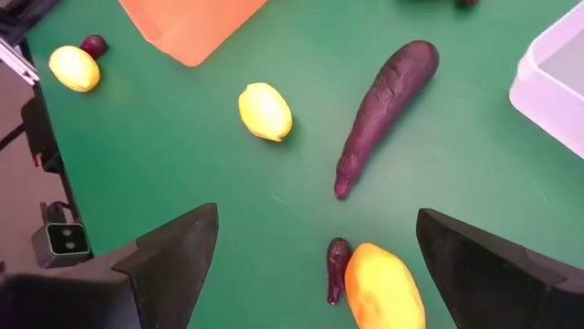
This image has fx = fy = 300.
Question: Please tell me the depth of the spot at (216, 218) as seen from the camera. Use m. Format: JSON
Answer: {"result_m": 0.107}

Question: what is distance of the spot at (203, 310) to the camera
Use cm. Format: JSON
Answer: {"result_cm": 30.6}

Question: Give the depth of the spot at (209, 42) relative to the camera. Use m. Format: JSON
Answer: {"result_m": 0.367}

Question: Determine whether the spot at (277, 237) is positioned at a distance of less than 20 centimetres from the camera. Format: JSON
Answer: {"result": false}

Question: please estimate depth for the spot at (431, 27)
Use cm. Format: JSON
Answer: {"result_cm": 30.4}

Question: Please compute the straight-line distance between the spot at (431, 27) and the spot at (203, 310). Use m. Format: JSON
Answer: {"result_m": 0.376}

